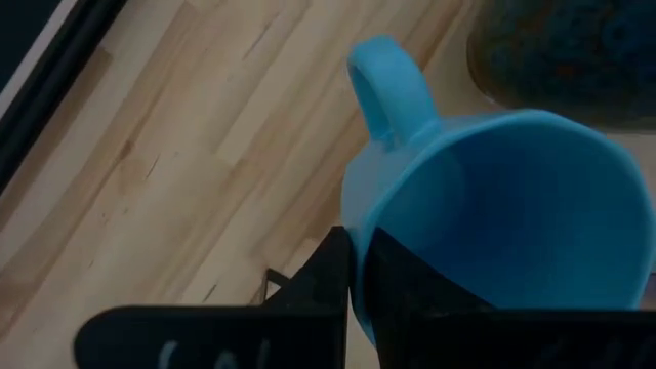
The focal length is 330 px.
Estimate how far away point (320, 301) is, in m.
0.061
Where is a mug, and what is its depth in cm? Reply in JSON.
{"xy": [504, 191], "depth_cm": 13.2}
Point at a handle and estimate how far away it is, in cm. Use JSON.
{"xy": [393, 92], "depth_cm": 9.1}
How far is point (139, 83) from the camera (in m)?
0.293
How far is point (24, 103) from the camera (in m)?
0.268
